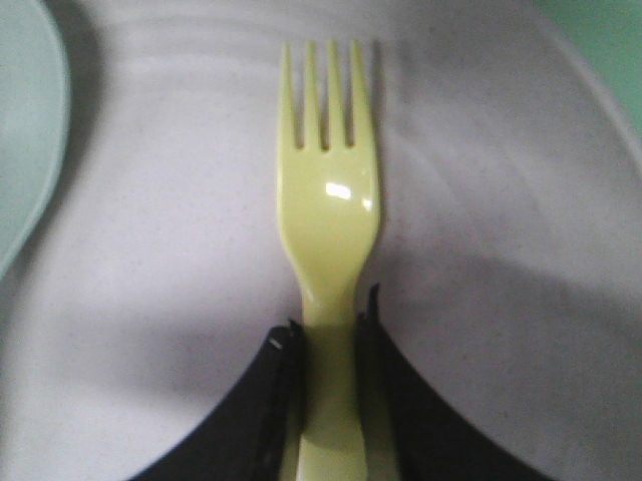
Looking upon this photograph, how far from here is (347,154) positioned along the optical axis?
0.393ft

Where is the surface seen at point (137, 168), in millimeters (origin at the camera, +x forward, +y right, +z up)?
(128, -46, 15)

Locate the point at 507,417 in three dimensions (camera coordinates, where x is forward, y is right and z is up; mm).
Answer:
(123, 47, -46)

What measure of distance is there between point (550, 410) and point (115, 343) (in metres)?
0.11

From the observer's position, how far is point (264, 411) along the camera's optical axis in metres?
0.08

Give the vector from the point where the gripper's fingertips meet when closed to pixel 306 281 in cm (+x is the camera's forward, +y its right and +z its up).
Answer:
(0.1, -0.6, 1.9)

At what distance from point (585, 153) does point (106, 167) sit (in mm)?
118

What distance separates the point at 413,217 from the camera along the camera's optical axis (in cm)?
12.4

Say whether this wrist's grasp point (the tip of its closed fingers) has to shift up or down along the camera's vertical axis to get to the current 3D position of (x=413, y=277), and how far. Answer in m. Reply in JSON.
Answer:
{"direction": "up", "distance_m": 0.020}

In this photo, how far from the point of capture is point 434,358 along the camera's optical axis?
0.12 meters

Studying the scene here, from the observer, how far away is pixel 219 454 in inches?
2.64

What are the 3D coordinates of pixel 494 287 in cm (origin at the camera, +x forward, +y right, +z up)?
(12.3, 4.4, -1.4)

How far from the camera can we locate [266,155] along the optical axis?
12.7cm

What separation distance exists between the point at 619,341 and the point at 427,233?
4.9cm

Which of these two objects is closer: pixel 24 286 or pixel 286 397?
pixel 286 397

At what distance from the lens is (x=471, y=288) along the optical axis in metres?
0.12

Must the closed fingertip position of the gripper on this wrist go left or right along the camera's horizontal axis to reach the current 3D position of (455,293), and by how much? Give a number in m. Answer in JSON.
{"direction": "right", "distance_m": 0.032}

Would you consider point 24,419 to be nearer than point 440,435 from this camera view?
No

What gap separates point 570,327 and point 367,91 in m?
0.07

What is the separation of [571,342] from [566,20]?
3.04 inches

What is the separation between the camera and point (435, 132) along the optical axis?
0.407 ft

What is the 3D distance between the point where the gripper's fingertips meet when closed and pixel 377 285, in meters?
0.02

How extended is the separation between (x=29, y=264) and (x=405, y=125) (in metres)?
0.10

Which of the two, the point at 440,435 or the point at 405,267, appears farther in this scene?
the point at 405,267

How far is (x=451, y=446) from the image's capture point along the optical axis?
68mm
